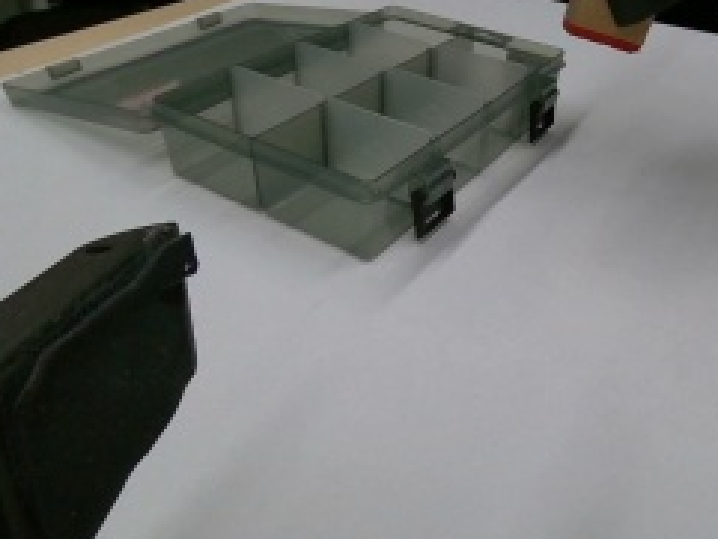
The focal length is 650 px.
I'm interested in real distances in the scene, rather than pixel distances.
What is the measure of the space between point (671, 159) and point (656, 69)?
14.7 cm

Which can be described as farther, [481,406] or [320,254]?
[320,254]

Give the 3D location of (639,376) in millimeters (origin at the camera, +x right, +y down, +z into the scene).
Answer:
(103, 40, 226)

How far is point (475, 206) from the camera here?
0.316m

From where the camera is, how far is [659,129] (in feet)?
1.258

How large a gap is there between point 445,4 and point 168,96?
1.145ft

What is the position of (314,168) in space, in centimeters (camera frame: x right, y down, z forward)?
(-1.7, -4.2, 27.1)

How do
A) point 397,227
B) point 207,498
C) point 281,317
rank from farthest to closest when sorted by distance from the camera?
point 397,227 → point 281,317 → point 207,498

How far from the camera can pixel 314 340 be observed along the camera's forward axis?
0.247 m

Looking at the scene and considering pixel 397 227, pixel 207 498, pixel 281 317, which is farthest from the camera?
pixel 397 227

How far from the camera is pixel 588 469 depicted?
19.8cm

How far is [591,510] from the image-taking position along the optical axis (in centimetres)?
18.6

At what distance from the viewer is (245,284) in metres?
0.275

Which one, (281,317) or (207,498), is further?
(281,317)

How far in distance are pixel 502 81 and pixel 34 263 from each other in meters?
0.246

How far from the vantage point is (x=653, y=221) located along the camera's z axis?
303 mm

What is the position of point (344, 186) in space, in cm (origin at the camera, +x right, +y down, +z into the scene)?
(-0.5, -3.4, 26.3)

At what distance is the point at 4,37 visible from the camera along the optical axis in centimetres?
112.9

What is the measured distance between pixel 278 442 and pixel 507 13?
1.583 feet

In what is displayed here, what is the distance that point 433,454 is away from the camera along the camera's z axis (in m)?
0.206

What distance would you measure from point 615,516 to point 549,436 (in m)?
0.033

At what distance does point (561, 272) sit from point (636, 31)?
0.112 meters

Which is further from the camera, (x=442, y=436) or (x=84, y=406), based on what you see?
(x=442, y=436)
